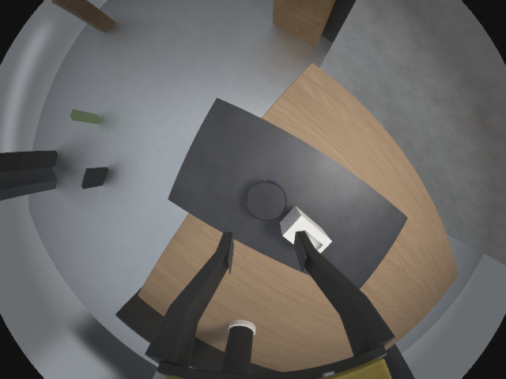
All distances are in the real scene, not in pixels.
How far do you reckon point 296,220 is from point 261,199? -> 3.3 in
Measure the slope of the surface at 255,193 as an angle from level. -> 1 degree
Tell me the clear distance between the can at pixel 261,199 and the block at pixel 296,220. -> 0.7 in
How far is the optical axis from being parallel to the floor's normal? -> 9 degrees
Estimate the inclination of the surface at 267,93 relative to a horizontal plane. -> 0 degrees
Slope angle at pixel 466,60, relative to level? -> 90 degrees
